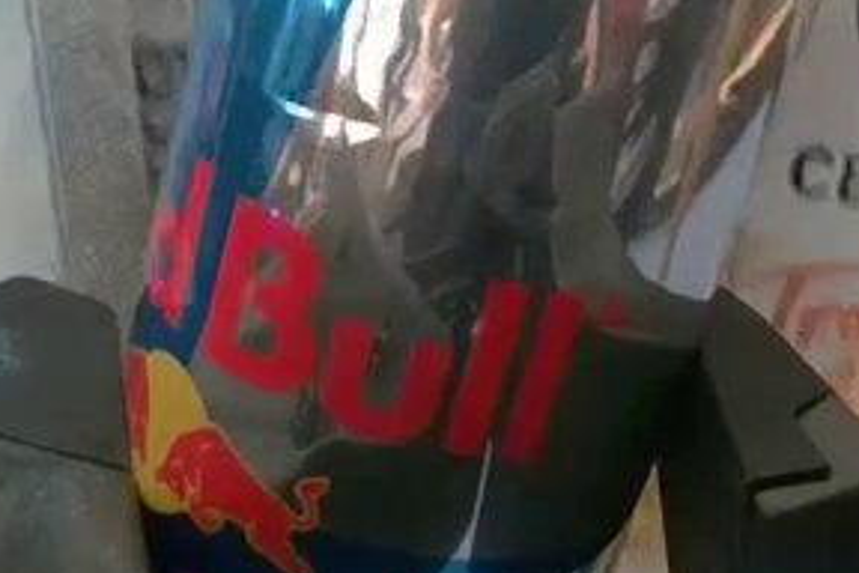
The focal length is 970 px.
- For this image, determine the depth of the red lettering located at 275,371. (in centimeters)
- 7.7 cm
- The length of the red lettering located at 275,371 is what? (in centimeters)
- 1.4 cm
